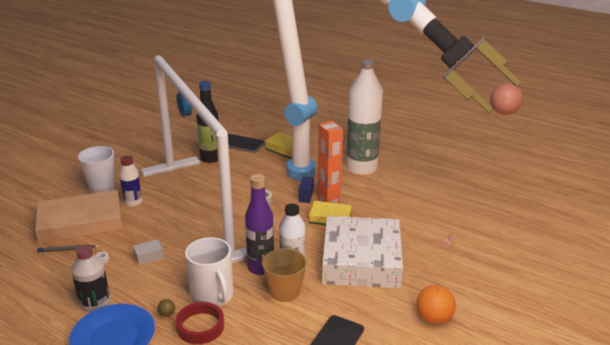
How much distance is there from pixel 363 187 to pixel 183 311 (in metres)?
0.640

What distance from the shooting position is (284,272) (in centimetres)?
141.8

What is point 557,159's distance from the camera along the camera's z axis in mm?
1896

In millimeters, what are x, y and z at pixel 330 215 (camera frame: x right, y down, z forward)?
(62, 105, 1597)

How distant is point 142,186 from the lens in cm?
176.1

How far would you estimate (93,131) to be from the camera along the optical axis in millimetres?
2029

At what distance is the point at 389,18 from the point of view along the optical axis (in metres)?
2.995

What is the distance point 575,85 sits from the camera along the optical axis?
7.700 feet

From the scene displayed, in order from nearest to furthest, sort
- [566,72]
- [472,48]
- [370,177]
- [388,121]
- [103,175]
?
1. [472,48]
2. [103,175]
3. [370,177]
4. [388,121]
5. [566,72]

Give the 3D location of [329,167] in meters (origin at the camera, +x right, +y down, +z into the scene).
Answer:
(0.059, -0.013, 1.616)

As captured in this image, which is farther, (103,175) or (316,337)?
(103,175)

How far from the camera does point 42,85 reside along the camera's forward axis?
2.328 m

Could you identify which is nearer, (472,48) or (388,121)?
(472,48)

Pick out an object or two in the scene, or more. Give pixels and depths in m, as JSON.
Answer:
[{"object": "bottle", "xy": [258, 226], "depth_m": 1.384}, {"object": "block", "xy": [306, 190], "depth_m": 1.675}]

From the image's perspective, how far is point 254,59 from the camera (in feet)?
8.382

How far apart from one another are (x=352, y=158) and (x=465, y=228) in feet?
1.214

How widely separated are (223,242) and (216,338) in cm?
19.6

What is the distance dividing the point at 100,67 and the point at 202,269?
142.5 cm
